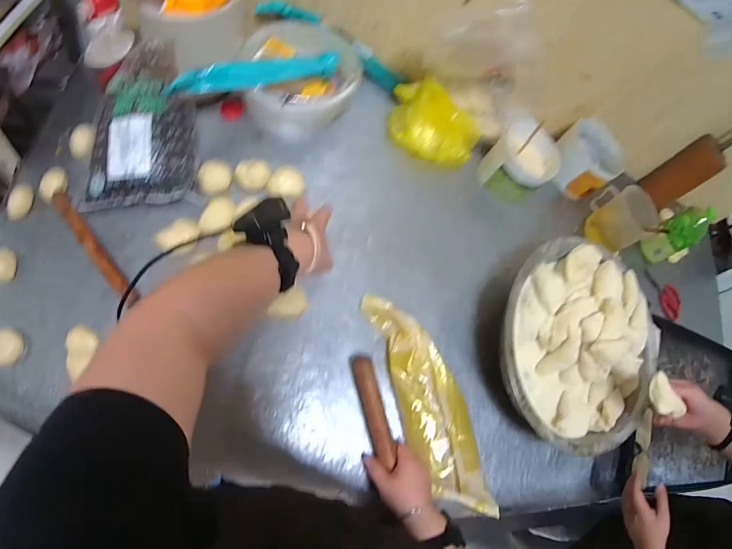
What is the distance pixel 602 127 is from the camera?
0.792m

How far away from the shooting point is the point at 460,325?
68.3cm

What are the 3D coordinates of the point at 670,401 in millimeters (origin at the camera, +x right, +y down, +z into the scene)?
(459, 202, 479)

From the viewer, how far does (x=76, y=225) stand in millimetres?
522

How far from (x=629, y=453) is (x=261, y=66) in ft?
3.224

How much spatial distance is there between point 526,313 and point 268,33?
66.8cm

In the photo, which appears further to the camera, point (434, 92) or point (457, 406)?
point (434, 92)

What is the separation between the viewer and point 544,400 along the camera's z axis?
644 mm

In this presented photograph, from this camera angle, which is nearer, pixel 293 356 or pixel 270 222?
pixel 270 222

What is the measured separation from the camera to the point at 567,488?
24.59 inches

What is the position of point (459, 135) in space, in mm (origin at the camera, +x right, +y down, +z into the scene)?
(173, -250, 708)

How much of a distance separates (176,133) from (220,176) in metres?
0.103

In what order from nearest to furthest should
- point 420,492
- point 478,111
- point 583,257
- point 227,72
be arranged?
point 420,492
point 227,72
point 583,257
point 478,111

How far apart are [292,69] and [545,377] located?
0.682m

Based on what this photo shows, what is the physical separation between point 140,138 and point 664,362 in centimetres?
117.5

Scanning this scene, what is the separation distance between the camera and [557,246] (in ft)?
2.110

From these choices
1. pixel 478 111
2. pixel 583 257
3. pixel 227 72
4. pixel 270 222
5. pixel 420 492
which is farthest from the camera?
pixel 478 111

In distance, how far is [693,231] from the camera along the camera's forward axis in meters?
0.711

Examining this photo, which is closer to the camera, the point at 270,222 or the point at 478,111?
the point at 270,222

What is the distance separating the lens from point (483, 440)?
0.619 m

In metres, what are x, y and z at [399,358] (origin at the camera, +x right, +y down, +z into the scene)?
(0.049, 0.122, 0.591)

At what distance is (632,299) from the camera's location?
628 millimetres

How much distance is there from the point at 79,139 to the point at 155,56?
210 mm
